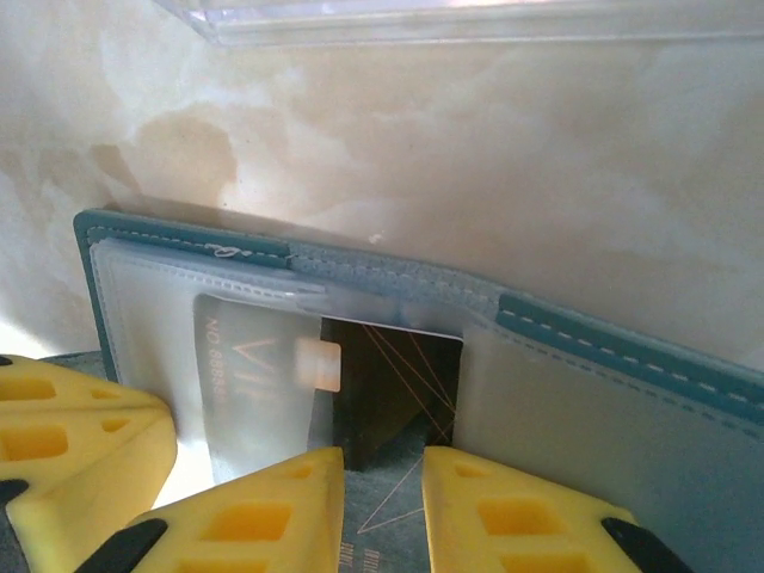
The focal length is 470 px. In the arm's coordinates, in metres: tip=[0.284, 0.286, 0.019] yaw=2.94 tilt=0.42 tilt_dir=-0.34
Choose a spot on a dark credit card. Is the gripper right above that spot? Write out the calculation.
Dark credit card: at (394, 370)
Where the gripper would land: (386, 467)
Gap right in the image ≈ 0.001 m
Gap up in the image ≈ 0.023 m
Image right, in the arm's axes = (cos(yaw), sin(yaw)) = (cos(2.94), sin(2.94)) = (-0.980, 0.200)
Image up, in the arm's axes = (-sin(yaw), cos(yaw)) = (-0.200, -0.980)
Move = gap right * image right + gap up * image up = 0.001 * (-0.980, 0.200) + 0.023 * (-0.200, -0.980) = (-0.006, -0.022) m
Target = tip + move = (0.284, 0.286) + (-0.006, -0.022) = (0.278, 0.264) m
Length of the move = sqrt((-0.006)^2 + (-0.022)^2) = 0.023 m
Lined up (within 0.02 m)? 0.023 >= 0.02, so no
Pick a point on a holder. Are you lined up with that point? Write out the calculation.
Holder: at (621, 346)
Where the gripper would land: (386, 467)
Gap right in the image ≈ 0.037 m
Gap up in the image ≈ 0.034 m
Image right, in the arm's axes = (cos(yaw), sin(yaw)) = (cos(2.94), sin(2.94)) = (-0.980, 0.200)
Image up, in the arm's axes = (-sin(yaw), cos(yaw)) = (-0.200, -0.980)
Move = gap right * image right + gap up * image up = 0.037 * (-0.980, 0.200) + 0.034 * (-0.200, -0.980) = (-0.043, -0.026) m
Target = tip + move = (0.284, 0.286) + (-0.043, -0.026) = (0.241, 0.260) m
Length of the move = sqrt((-0.043)^2 + (-0.026)^2) = 0.050 m
Lined up (within 0.02 m)? 0.050 >= 0.02, so no
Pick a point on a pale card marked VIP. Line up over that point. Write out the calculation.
Pale card marked VIP: at (250, 370)
Where the gripper would land: (386, 467)
Gap right in the image ≈ -0.030 m
Gap up in the image ≈ 0.016 m
Image right, in the arm's axes = (cos(yaw), sin(yaw)) = (cos(2.94), sin(2.94)) = (-0.980, 0.200)
Image up, in the arm's axes = (-sin(yaw), cos(yaw)) = (-0.200, -0.980)
Move = gap right * image right + gap up * image up = -0.030 * (-0.980, 0.200) + 0.016 * (-0.200, -0.980) = (0.026, -0.022) m
Target = tip + move = (0.284, 0.286) + (0.026, -0.022) = (0.310, 0.264) m
Length of the move = sqrt(0.026^2 + (-0.022)^2) = 0.034 m
Lined up to begin with (within 0.02 m)? 0.034 >= 0.02, so no
